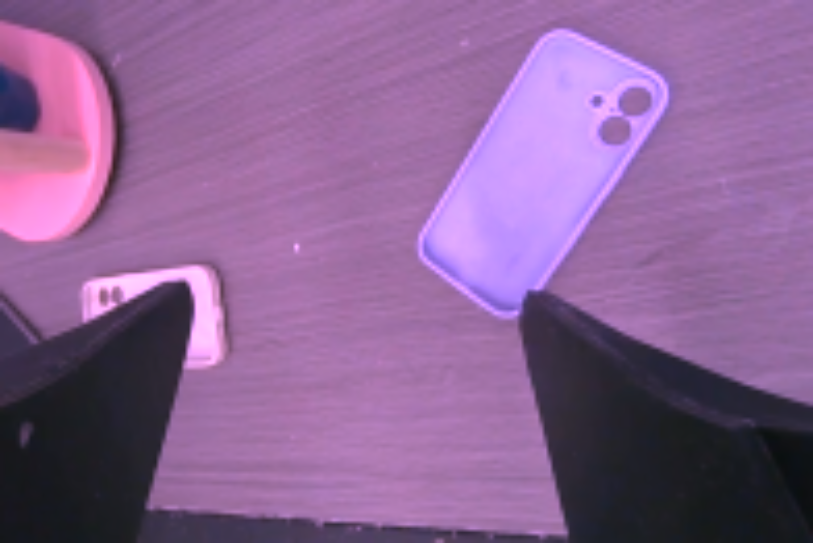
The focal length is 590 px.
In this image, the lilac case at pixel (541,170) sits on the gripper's right.
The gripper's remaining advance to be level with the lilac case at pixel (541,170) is 15.4 cm.
